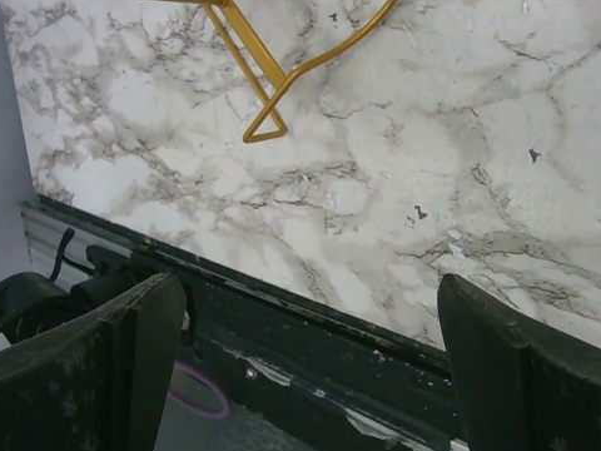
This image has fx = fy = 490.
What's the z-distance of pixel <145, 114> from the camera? 47.8 centimetres
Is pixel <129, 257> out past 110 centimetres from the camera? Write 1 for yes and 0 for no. 0
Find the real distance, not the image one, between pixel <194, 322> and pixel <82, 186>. 23.0 centimetres
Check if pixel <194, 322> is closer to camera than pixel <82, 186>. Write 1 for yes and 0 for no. 1
